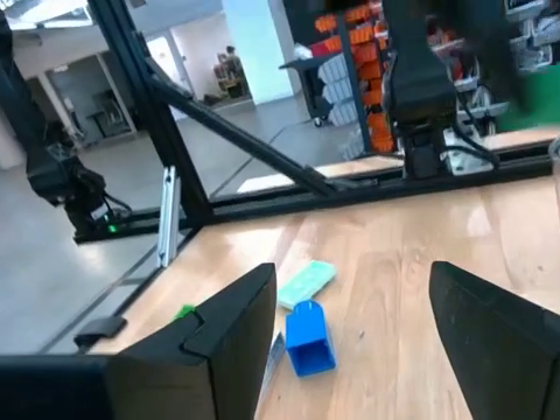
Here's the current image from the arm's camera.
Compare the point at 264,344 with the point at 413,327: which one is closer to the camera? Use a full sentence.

Comparing how far the point at 264,344 and the point at 413,327 are from the camera, the nearer is the point at 264,344.

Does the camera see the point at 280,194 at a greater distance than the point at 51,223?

No.

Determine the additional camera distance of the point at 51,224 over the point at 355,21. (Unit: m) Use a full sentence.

Along the depth axis, the point at 51,224 lies beyond the point at 355,21 by 1.79m.

